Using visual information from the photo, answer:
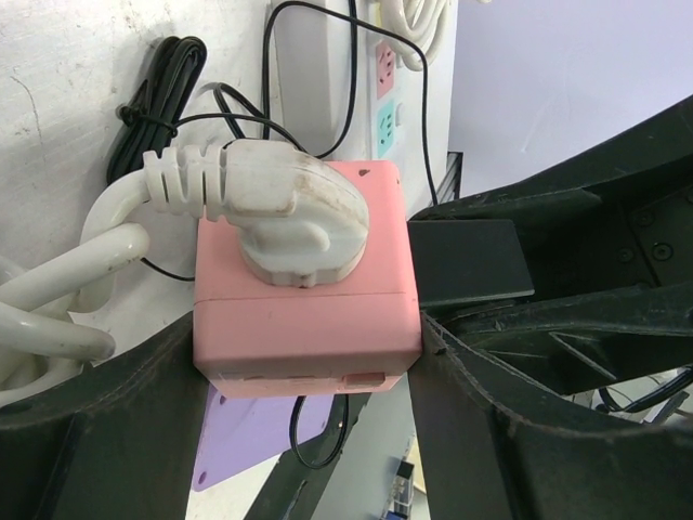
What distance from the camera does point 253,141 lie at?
0.106 meters

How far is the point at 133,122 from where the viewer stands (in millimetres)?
162

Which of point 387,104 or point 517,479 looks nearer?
point 517,479

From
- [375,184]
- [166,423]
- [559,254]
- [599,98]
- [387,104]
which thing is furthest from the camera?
[599,98]

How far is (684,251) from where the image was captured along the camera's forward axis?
17.8cm

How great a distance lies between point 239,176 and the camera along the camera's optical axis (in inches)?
3.95

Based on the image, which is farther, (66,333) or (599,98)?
(599,98)

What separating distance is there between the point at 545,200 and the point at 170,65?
0.474ft

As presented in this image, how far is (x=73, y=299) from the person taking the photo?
0.114 metres

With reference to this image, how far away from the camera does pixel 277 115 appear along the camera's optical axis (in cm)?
25.7

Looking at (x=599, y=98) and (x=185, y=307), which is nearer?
(x=185, y=307)

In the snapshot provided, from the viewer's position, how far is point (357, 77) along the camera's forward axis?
271mm

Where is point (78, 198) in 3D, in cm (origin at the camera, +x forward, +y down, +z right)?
(15.3, -2.1, -9.0)

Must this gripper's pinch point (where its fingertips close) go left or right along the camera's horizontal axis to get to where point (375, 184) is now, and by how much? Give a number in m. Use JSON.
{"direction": "right", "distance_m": 0.020}

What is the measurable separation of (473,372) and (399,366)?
36mm

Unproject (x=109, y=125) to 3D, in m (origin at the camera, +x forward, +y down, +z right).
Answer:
(0.159, -0.047, -0.082)

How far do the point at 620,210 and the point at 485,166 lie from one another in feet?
1.964

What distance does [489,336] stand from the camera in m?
0.153

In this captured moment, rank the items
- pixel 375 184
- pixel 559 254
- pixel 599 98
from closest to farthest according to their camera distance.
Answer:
pixel 375 184 → pixel 559 254 → pixel 599 98

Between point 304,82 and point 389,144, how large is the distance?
4.59 inches

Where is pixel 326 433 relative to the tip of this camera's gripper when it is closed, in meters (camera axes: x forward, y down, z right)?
(0.291, 0.146, -0.007)

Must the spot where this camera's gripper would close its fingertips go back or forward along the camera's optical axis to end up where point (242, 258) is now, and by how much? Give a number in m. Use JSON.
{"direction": "back", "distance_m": 0.026}

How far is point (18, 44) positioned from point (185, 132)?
2.81 inches

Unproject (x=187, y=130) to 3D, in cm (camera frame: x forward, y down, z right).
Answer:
(19.5, -5.4, -6.7)

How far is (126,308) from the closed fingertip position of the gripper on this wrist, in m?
0.083

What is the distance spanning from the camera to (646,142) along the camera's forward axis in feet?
0.572

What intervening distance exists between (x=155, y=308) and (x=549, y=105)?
2.123 ft
